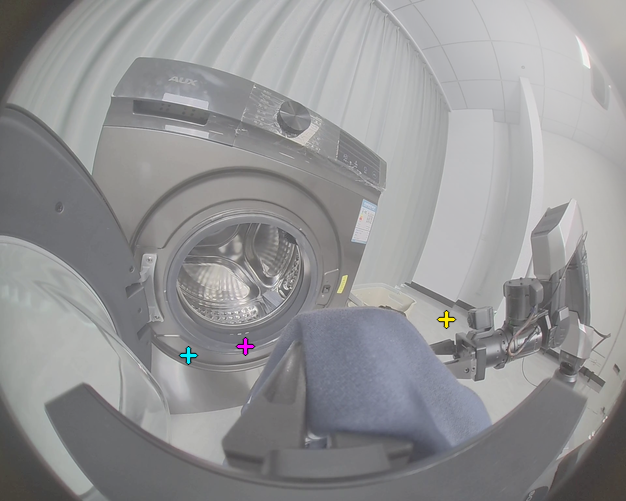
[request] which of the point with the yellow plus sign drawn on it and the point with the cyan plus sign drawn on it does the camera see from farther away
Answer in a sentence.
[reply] The point with the yellow plus sign drawn on it.
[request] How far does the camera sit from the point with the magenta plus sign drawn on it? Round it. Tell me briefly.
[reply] 0.4 metres or so.
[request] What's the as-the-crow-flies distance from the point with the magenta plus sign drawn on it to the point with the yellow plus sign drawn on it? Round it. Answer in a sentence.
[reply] I'd say 2.0 metres.
